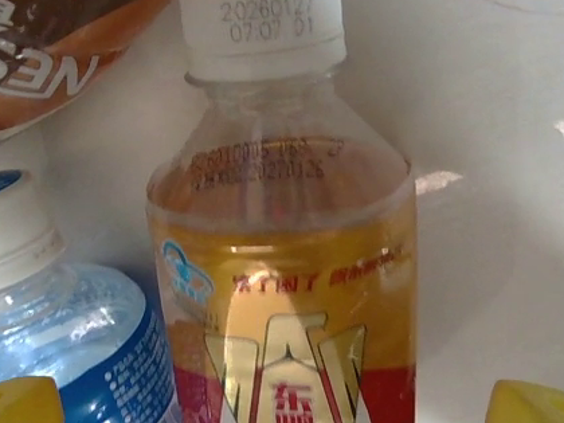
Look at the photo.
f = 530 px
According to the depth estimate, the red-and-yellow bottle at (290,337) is 3.8 inches from the camera.
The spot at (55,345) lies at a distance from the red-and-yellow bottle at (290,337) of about 2.4 inches.
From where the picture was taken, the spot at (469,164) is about 5.4 inches away.
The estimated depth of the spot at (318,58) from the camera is 3.7 inches.
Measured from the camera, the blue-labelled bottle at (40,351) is 4.8 inches away.
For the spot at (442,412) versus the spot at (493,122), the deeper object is the spot at (442,412).
